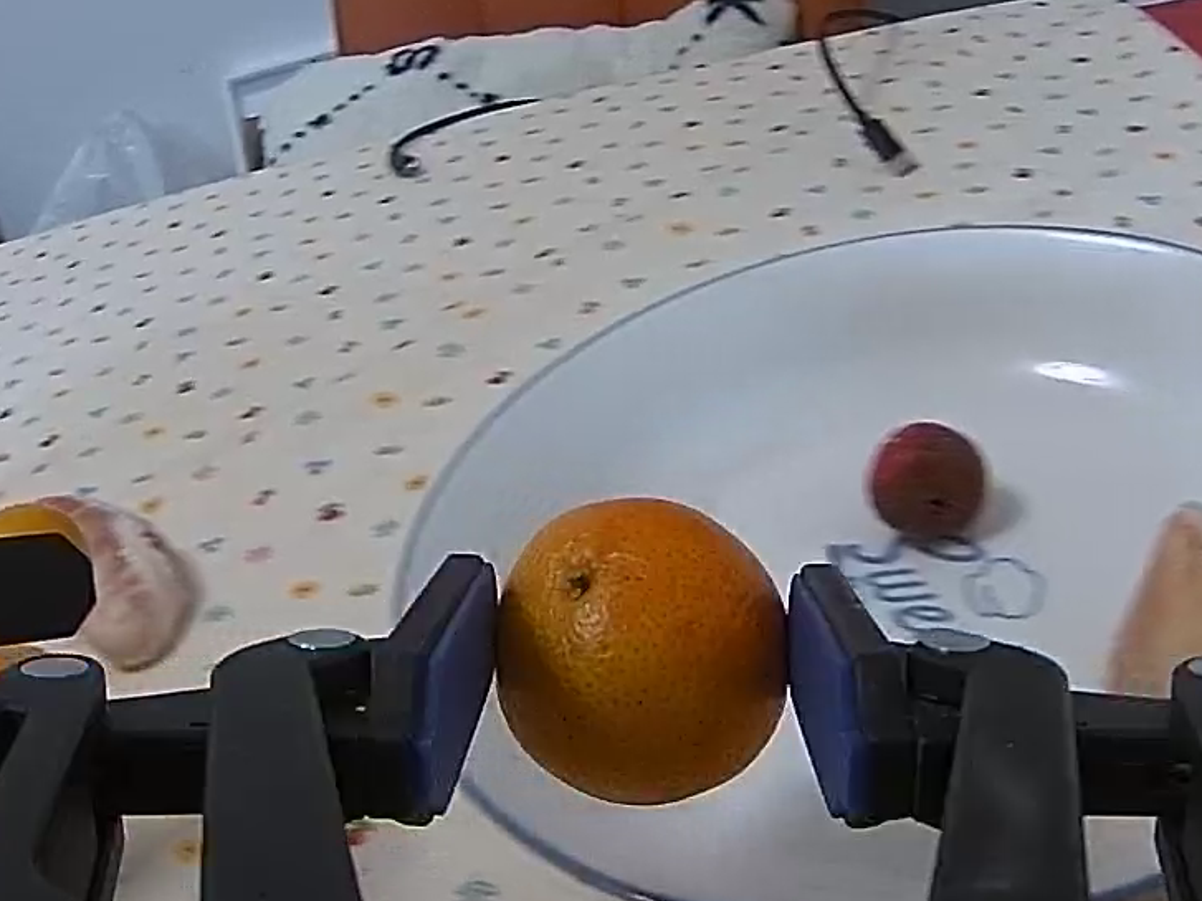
If this photo were flipped vertically, which side of the small red fruit at [930, 480] would the larger orange at [635, 635] appear on, right or left?
A) right
B) left
-> B)
From the camera's view, would pushing the small red fruit at [930, 480] on its right side make it slide toward the larger orange at [635, 635]?
A) yes
B) no
-> A)
